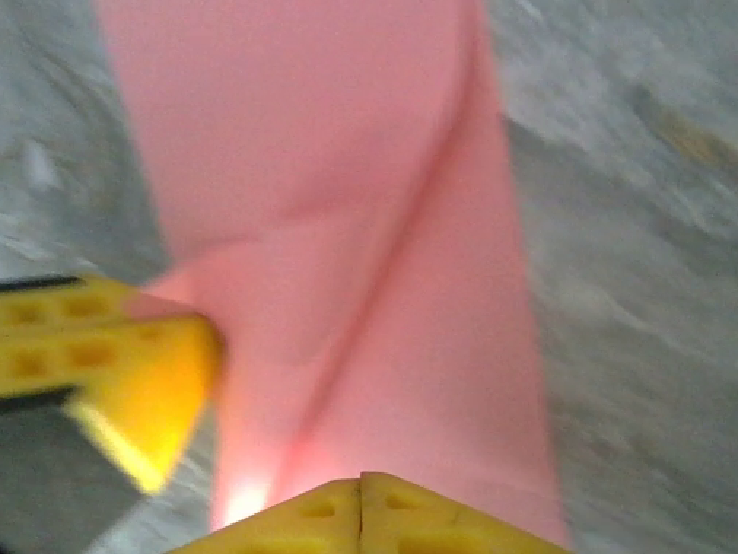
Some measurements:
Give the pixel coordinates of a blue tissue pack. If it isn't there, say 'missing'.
missing
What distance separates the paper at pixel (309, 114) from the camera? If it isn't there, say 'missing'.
Approx. 11.0 centimetres.
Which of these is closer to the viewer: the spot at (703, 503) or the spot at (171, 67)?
The spot at (703, 503).
